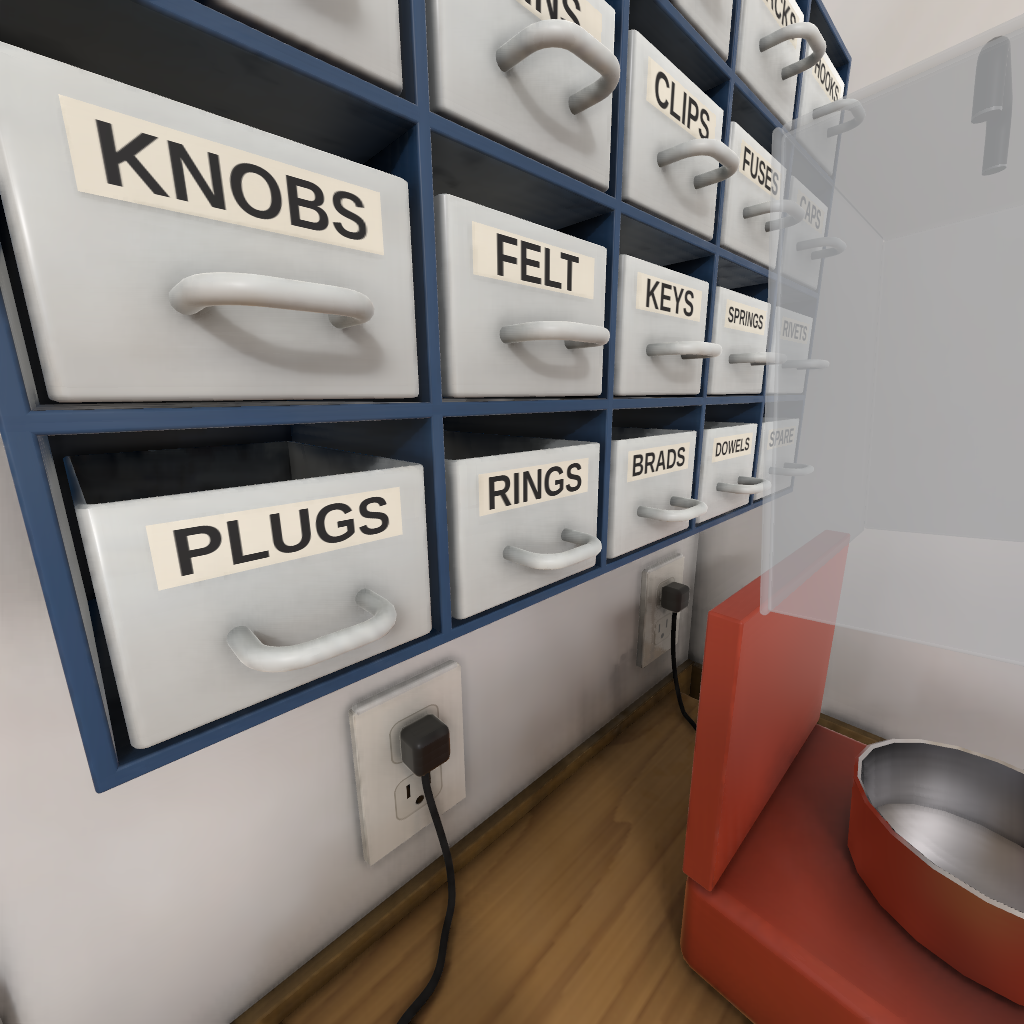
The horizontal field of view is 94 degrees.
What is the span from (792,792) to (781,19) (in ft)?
1.725

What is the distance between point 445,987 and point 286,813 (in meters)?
0.167

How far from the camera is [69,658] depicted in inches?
4.08

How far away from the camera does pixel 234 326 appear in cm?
11.4

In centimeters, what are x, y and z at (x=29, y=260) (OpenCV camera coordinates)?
(-9.2, -4.8, 9.0)

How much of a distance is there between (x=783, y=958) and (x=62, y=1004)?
0.381 meters

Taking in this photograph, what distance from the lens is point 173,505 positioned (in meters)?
0.112

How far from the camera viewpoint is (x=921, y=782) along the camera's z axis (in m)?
0.355

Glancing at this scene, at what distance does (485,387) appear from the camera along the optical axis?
17.1 cm

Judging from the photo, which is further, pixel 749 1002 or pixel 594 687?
pixel 594 687

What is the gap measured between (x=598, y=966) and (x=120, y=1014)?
11.24 inches

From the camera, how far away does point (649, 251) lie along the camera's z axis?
0.861 ft

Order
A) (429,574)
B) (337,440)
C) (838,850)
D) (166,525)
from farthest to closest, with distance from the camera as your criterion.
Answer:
1. (838,850)
2. (337,440)
3. (429,574)
4. (166,525)

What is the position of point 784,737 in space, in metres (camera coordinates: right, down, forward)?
(0.214, 0.177, 0.372)

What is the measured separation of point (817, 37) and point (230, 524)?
37.9 centimetres

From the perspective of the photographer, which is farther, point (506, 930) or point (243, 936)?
point (506, 930)

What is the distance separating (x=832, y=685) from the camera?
559 mm

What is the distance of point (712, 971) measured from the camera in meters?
0.312

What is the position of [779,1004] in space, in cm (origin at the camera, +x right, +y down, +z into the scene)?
(15.9, 29.2, 28.1)

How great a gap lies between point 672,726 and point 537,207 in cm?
56.8

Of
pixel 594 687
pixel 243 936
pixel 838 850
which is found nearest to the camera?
pixel 243 936

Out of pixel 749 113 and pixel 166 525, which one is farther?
pixel 749 113

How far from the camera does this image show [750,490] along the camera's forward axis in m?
0.311
